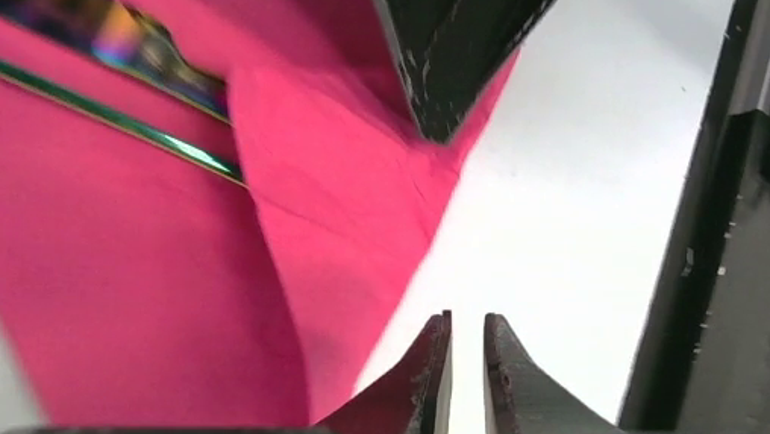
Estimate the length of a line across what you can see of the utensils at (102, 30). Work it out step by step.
Real size ≈ 1.9 cm
Edges: (90, 57), (117, 0)
Size in the image = sqrt((117 - 90)^2 + (57 - 0)^2) = 63 px
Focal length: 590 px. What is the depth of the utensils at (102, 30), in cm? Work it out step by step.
Depth = focal length * real size / size in the image = 590 * 1.9 / 63 = 17.8 cm
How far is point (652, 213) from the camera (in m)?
0.298
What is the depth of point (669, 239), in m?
0.311
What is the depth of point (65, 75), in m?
0.167
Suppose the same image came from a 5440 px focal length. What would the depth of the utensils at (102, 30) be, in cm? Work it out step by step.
Depth = focal length * real size / size in the image = 5440 * 1.9 / 63 = 164.1 cm
